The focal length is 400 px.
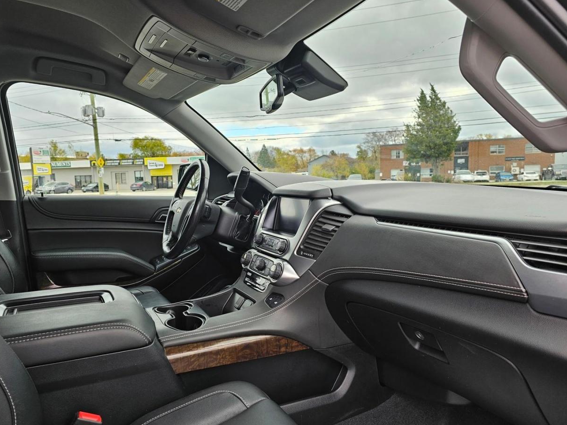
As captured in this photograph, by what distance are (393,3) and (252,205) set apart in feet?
3.90

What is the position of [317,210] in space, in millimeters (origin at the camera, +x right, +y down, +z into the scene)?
(135, -6, 1569)

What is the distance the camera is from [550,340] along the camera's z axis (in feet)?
2.86

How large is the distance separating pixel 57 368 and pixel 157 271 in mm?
1601

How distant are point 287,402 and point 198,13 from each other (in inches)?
62.0

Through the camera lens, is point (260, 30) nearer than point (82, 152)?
Yes

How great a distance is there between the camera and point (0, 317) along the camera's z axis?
118 centimetres

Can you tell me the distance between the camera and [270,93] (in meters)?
2.29

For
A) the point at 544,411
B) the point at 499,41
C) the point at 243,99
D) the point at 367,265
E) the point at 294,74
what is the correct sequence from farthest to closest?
the point at 243,99
the point at 294,74
the point at 367,265
the point at 544,411
the point at 499,41

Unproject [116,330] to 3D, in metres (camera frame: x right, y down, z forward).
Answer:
(-0.48, 0.34, 1.15)

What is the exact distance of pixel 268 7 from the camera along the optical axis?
1.53m

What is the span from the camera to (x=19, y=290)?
182 cm

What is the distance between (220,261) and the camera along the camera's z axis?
258 cm

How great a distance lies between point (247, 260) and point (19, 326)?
98 cm

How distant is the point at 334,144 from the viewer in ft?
7.01

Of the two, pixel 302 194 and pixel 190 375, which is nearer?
pixel 190 375

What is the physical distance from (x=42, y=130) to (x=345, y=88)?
6.81 feet

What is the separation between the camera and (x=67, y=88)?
2.62 m

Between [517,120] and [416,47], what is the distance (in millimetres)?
1086

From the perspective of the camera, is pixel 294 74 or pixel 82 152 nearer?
pixel 294 74

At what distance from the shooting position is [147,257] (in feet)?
9.12

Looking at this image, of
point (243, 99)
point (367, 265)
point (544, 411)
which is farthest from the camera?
point (243, 99)

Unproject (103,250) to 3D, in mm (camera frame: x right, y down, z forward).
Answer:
(-1185, 249, 2619)
